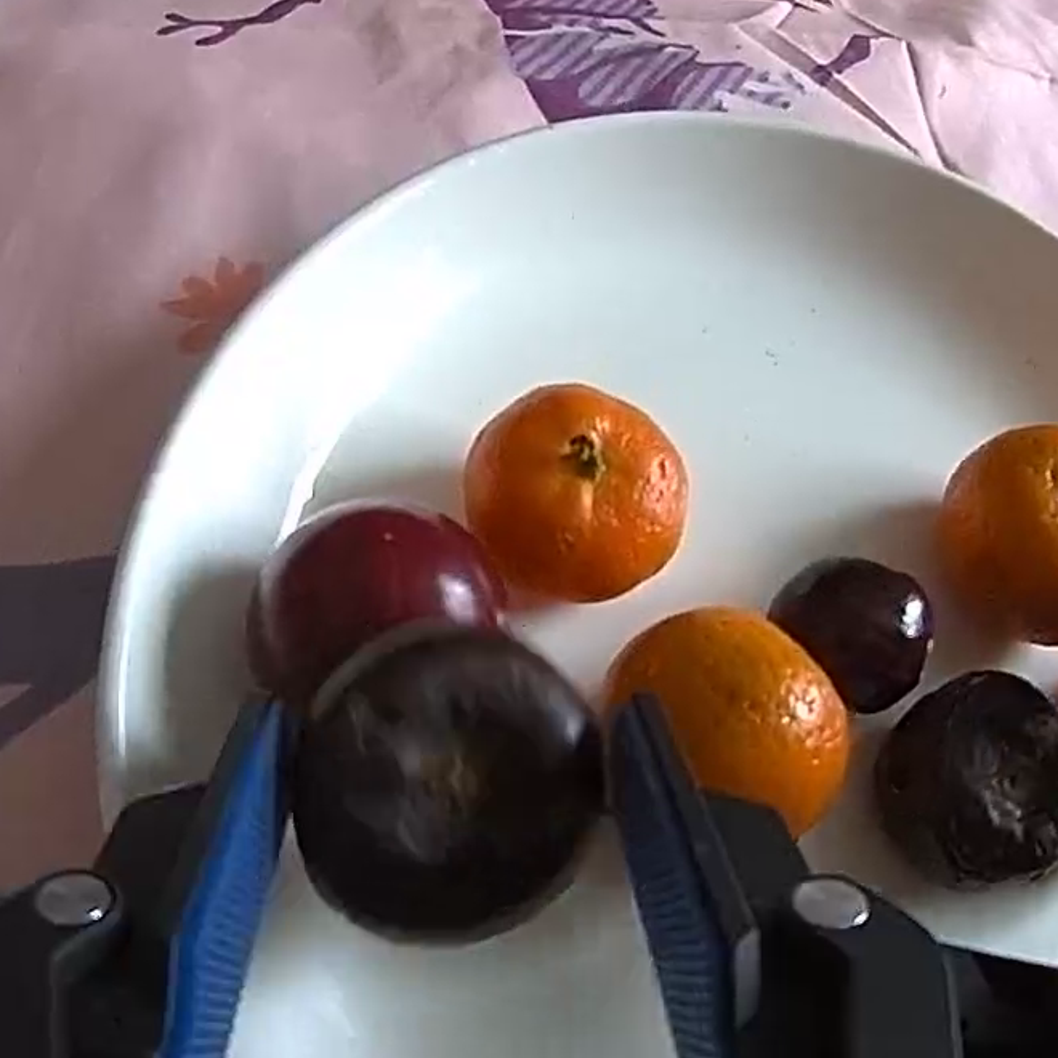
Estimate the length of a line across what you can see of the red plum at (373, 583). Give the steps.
Actual span ≈ 3.7 cm
Edges: (248, 637), (475, 540)
Span in pixels = √((475 - 248)² + (637 - 540)²) = 247 px
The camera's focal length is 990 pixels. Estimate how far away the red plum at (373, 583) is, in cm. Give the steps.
Distance = focal length · actual span / span in pixels = 990 · 3.7 / 247 = 14.8 cm
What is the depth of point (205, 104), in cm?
23.5
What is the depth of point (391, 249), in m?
0.183
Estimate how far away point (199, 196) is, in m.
0.219
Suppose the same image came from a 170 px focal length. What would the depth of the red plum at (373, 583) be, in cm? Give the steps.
Distance = focal length · actual span / span in pixels = 170 · 3.7 / 247 = 2.5 cm
